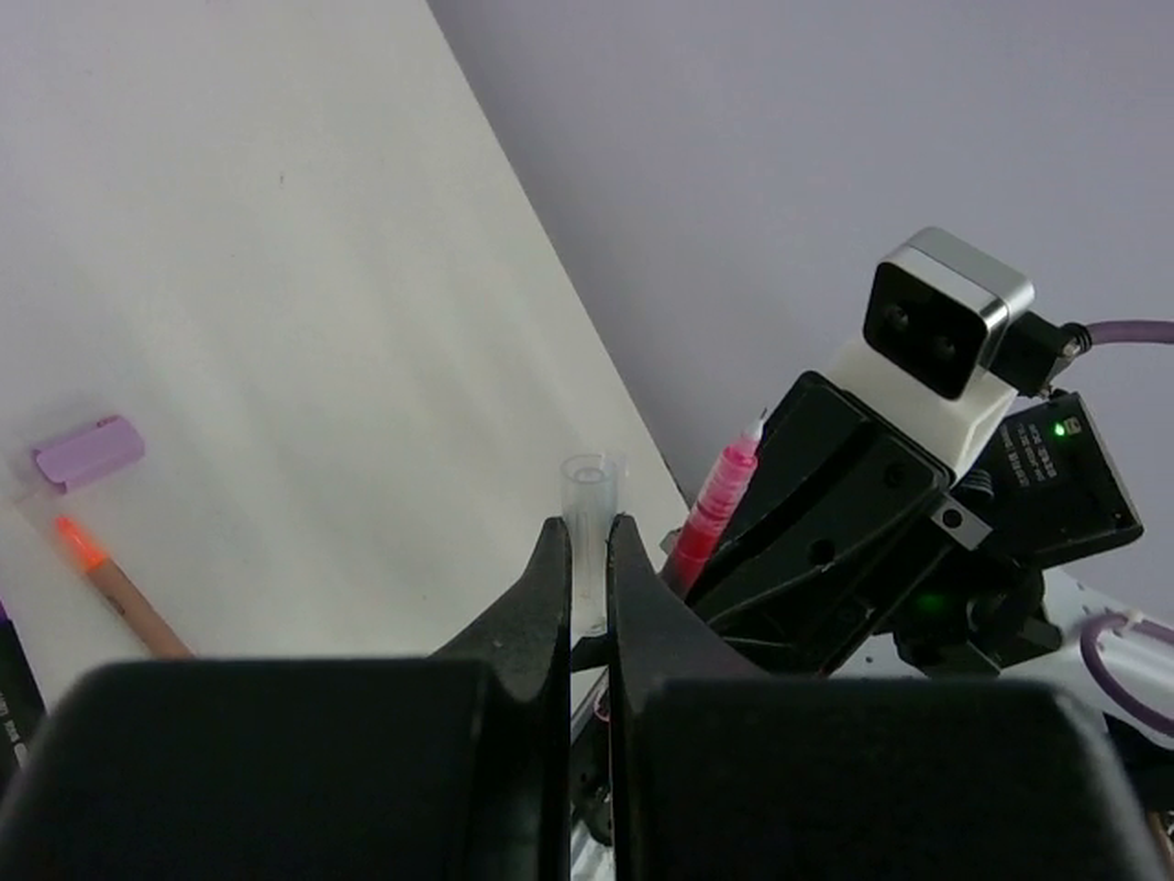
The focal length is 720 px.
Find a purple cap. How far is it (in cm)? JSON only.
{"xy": [92, 454], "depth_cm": 31.3}
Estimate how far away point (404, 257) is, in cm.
54.4
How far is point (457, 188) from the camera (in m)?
0.63
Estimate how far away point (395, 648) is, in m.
0.42
